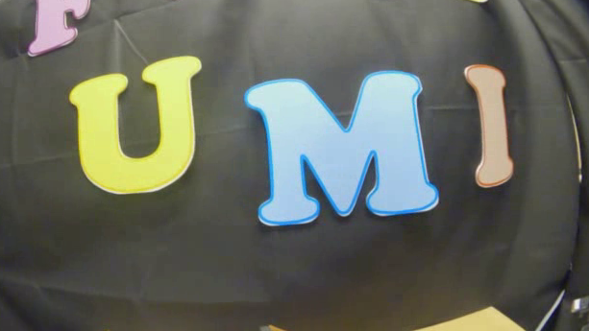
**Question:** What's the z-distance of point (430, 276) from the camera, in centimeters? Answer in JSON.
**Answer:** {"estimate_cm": 70.9}

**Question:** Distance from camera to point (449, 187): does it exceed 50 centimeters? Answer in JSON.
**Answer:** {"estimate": true}

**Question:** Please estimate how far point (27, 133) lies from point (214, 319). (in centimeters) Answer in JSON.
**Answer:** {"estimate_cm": 84.3}

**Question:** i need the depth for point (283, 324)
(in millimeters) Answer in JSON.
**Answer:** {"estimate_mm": 670}

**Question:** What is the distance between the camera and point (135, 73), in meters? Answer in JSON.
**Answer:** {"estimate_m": 0.711}

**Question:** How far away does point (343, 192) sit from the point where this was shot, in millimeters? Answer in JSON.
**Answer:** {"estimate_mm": 682}

